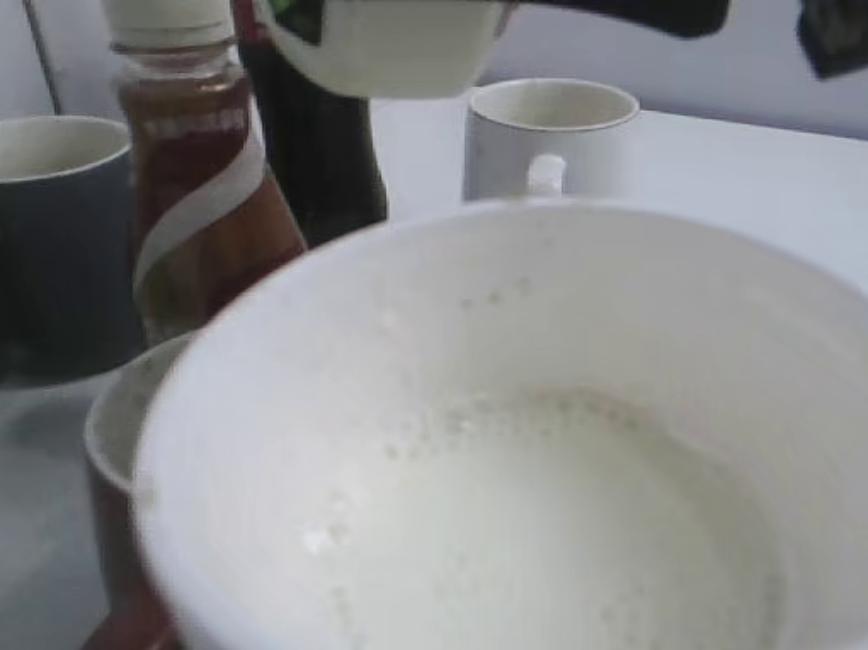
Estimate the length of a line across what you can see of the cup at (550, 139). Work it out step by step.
Real size ~ 7.4 cm
Endpoints: (467, 139), (623, 139)
Size in the image = 623 - 467 = 156 px
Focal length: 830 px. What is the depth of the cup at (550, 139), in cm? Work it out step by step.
Distance = focal length * real size / size in the image = 830 * 7.4 / 156 = 39.4 cm
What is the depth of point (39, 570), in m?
0.255
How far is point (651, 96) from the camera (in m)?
0.738
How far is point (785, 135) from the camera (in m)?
0.664
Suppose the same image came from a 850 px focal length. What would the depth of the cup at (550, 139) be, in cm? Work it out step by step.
Distance = focal length * real size / size in the image = 850 * 7.4 / 156 = 40.3 cm
